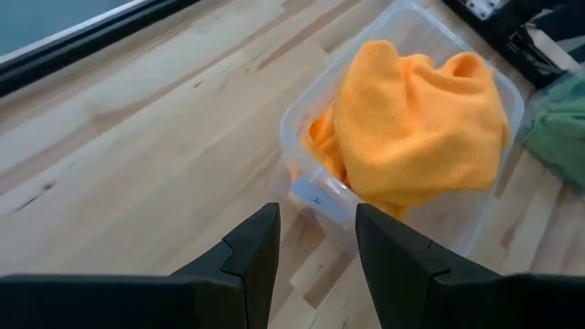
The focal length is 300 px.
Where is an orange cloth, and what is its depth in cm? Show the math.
Pixel: (407, 137)
Edges: (344, 78), (495, 176)
Size in pixels = √((495 − 344)² + (176 − 78)²) = 180 px
Physical size ≈ 15.1 cm
Distance from the camera = focal length × physical size ÷ size in pixels = 300 × 15.1 ÷ 180 = 25.2 cm
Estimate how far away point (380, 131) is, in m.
0.26
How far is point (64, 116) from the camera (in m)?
0.33
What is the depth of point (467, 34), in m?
0.60
